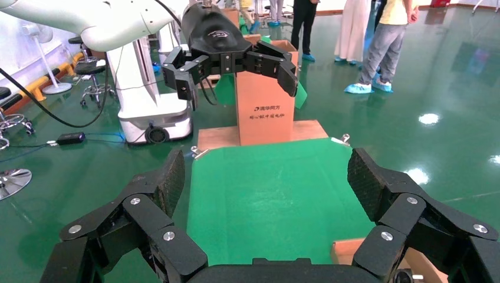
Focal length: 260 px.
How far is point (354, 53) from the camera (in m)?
3.513
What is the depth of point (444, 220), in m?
0.093
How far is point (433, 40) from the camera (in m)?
4.420
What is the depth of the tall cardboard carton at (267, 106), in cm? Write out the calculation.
True size ≈ 40.3 cm
Endpoints: (237, 109), (294, 105)
Apparent size = √((294 - 237)² + (109 - 105)²) = 57 px
Distance from the camera = focal length · true size / apparent size = 260 · 40.3 / 57 = 183.8 cm
